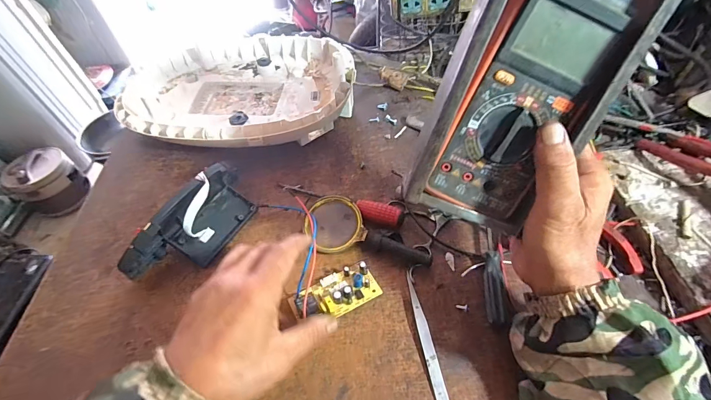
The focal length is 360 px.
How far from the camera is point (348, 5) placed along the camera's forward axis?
6.062ft

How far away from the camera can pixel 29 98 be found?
1.43 m

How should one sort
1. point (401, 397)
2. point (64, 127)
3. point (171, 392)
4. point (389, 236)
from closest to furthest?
point (171, 392) < point (401, 397) < point (389, 236) < point (64, 127)

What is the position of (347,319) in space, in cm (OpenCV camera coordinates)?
(-0.8, 12.0, 35.5)

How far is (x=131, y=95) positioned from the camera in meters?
0.54

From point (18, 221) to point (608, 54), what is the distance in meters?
2.00

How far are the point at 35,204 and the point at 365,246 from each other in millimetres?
1694

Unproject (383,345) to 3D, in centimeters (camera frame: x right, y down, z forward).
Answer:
(2.6, 13.9, 33.9)

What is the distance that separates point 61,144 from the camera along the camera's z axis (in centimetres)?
154.7

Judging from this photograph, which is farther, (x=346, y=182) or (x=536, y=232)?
(x=346, y=182)

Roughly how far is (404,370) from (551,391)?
0.386 feet

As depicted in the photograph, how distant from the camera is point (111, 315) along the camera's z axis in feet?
1.19

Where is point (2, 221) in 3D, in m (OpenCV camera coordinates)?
(-1.502, 0.092, 1.513)

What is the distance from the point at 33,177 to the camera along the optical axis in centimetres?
137.8

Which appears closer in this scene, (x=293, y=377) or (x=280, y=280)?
(x=280, y=280)

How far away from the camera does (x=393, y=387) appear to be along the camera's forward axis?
1.036 ft

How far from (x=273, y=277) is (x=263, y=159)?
0.27 m

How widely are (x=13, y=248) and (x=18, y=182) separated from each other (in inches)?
10.20

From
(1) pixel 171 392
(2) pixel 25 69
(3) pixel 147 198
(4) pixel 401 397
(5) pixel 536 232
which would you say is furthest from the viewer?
(2) pixel 25 69

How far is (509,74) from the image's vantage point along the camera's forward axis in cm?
24.5

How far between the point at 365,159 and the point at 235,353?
0.31 m

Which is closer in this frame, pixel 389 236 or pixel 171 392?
pixel 171 392

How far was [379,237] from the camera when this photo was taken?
0.39 metres
